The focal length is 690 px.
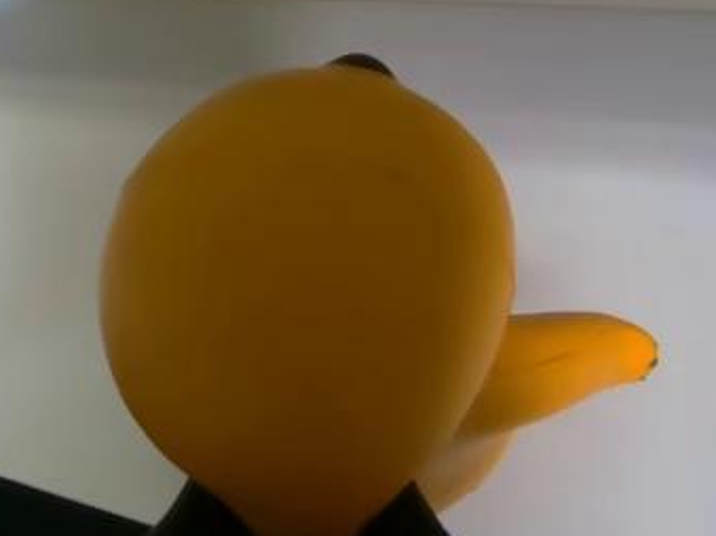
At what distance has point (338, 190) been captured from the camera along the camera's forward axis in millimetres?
80

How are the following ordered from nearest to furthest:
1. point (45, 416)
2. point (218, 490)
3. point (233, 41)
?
point (218, 490)
point (45, 416)
point (233, 41)

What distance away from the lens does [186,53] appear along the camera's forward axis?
0.26 m

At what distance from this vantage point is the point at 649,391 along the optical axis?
194mm

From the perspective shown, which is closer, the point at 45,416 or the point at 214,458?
the point at 214,458

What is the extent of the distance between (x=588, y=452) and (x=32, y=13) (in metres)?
0.27

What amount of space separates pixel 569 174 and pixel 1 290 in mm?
196

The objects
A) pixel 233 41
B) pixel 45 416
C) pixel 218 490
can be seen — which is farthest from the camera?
pixel 233 41

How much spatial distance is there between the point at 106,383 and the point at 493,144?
0.15 metres

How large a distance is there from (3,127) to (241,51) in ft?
0.34

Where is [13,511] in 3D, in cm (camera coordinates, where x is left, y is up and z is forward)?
(10.9, -7.8, 20.8)

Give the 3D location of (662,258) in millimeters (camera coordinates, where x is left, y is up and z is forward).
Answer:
(-85, 3, 206)

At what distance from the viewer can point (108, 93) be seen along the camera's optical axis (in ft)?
0.84

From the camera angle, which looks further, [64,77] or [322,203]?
[64,77]

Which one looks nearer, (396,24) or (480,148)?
(480,148)

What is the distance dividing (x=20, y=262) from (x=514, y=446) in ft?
0.58

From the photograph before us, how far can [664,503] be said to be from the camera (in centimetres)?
18.4

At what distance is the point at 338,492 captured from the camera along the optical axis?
76mm

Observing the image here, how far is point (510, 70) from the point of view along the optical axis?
0.23m

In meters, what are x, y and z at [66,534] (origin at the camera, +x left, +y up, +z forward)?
(0.089, -0.082, 0.203)

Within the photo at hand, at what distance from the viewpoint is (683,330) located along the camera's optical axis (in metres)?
0.20

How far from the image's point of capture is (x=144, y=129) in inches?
9.72

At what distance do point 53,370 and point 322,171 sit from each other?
174mm
